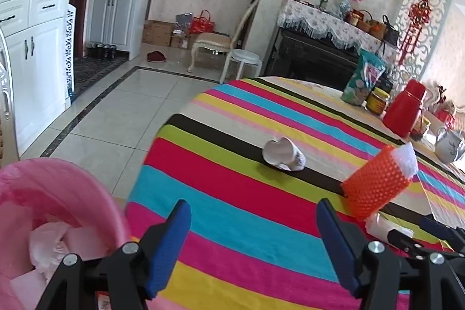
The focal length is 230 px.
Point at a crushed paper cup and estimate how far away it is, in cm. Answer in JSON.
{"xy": [284, 157], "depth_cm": 36.0}
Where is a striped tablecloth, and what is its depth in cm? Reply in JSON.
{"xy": [255, 235], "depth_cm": 26.7}
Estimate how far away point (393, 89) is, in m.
2.378
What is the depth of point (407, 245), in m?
0.187
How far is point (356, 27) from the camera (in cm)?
219.5
